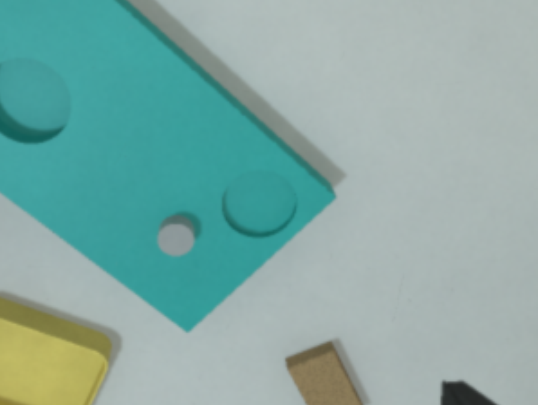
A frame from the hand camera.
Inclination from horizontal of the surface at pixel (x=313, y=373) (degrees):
0°
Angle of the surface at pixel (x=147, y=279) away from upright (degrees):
90°
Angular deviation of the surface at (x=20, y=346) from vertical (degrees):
90°
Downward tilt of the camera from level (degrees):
63°
